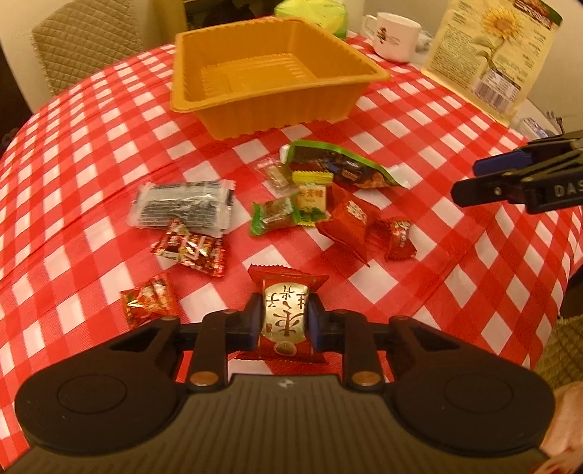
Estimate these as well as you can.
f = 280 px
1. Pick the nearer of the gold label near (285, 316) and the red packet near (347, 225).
The gold label is closest.
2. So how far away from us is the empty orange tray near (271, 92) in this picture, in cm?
Its depth is about 21.5 centimeters.
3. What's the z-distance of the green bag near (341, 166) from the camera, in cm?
Close to 22.5 centimeters.
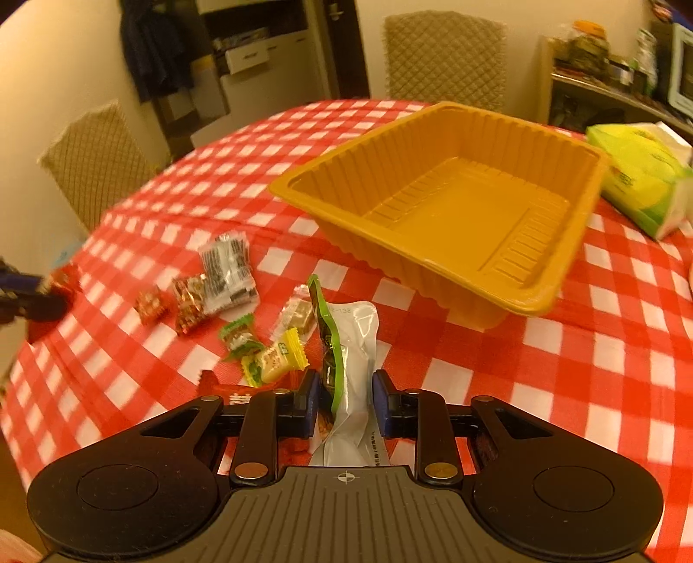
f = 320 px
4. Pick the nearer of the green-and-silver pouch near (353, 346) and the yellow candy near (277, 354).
The green-and-silver pouch is closest.
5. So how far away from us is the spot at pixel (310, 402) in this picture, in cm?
Its depth is about 9.6 centimeters.
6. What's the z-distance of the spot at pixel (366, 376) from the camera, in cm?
Close to 12.7 centimeters.
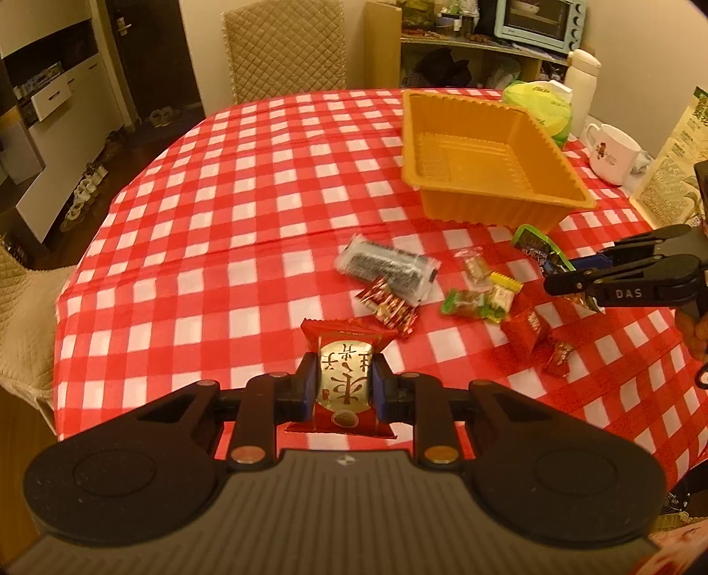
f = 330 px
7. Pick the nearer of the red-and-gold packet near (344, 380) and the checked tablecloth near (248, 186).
The red-and-gold packet is closest.
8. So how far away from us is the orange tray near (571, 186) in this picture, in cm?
Its depth is about 30.7 centimeters.
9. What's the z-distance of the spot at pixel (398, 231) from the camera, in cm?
Close to 34.1 centimeters.
